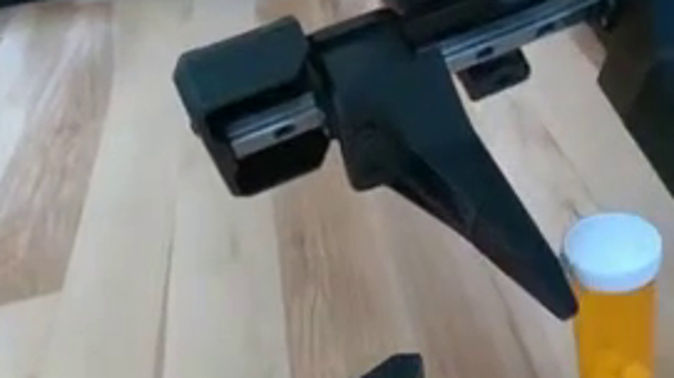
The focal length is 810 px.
What's the camera's distance to the spot at (1, 46)? Tell me briefly.
Answer: 0.635 m.
What's the camera's distance to the spot at (145, 1)? Tell me briefly.
Answer: 0.656 m.
What's the camera's distance to the spot at (436, 304)? Tell me briefly.
Answer: 0.293 m.
